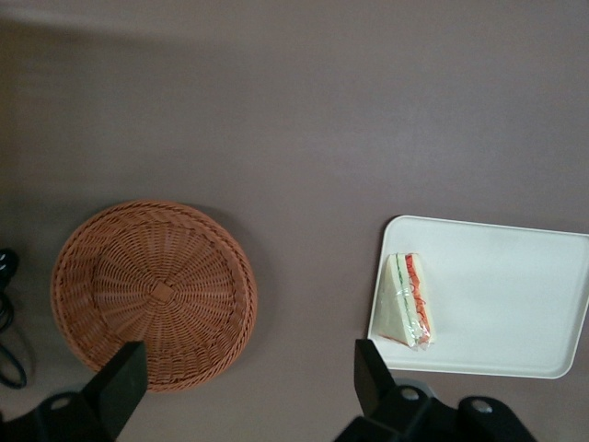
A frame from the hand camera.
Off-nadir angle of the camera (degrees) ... 10
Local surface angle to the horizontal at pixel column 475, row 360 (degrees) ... 0
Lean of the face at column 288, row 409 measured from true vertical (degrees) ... 90
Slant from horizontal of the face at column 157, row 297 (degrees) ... 3
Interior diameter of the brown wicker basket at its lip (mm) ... 270
